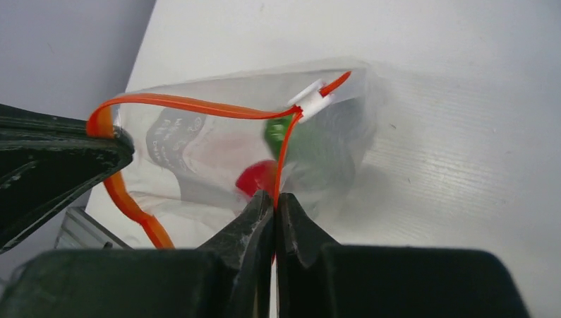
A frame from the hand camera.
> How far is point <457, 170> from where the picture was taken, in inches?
11.8 inches
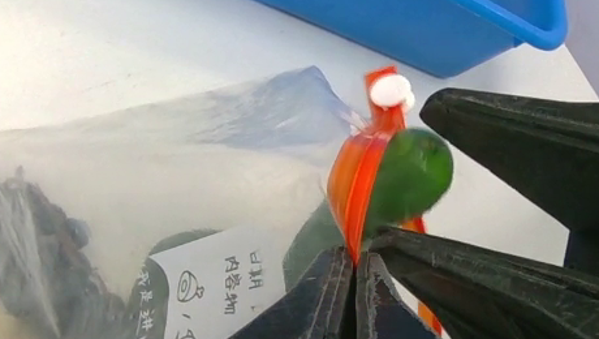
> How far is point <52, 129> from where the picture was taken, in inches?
15.1 inches
